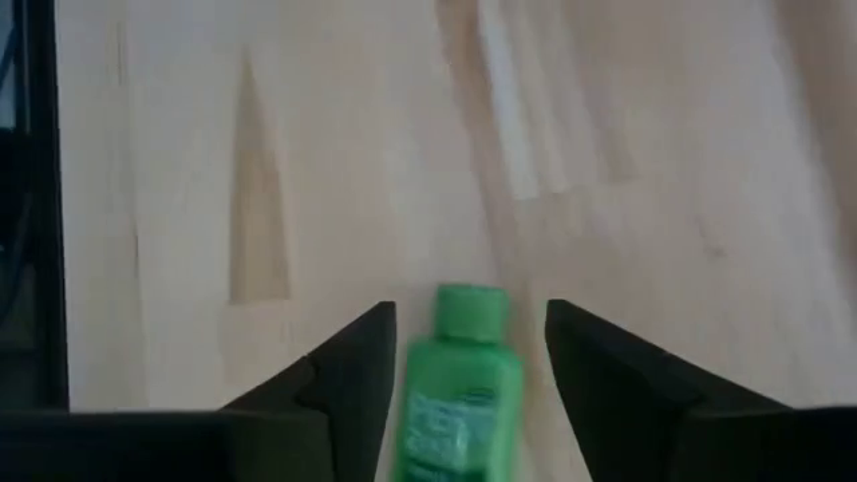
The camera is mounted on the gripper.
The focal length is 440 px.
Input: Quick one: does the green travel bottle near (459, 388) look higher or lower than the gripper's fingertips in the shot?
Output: lower
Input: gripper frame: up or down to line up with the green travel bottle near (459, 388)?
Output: down
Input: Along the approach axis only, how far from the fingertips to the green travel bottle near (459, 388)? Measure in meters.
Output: approx. 0.007m
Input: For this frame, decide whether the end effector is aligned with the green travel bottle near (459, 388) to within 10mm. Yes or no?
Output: no
